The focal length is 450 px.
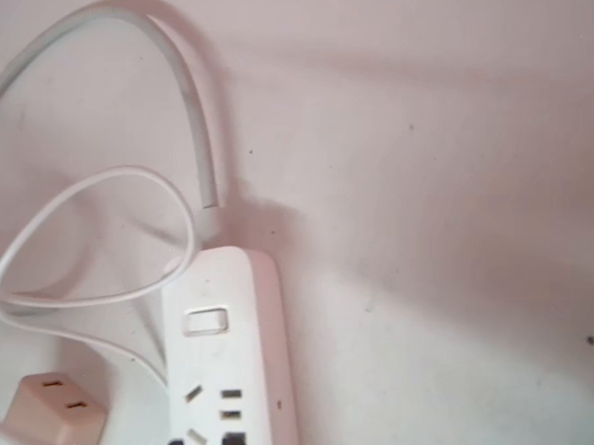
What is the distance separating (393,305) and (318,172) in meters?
0.055

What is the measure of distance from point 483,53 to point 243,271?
0.368 ft

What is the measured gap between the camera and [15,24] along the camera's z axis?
26.9 centimetres

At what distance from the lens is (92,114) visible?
0.233 metres

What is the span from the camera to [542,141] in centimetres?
16.2

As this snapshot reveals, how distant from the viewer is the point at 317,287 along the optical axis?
0.178 meters

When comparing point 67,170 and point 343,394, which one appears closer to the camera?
point 343,394

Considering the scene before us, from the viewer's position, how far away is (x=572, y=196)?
0.158m

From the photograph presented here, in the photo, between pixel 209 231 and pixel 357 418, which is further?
pixel 209 231

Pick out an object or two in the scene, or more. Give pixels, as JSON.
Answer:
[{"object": "white cable", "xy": [120, 172]}]

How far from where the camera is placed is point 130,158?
21.9cm

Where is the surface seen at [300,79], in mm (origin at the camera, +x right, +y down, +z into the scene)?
(0, -58, 194)

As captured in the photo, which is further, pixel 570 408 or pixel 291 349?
pixel 291 349

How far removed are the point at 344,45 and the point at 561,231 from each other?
3.92 inches

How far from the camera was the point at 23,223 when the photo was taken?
9.37 inches

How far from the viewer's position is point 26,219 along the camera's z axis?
9.38 inches

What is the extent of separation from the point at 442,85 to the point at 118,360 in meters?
0.178

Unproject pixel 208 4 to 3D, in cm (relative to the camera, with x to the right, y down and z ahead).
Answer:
(-4.5, -10.3, 21.6)
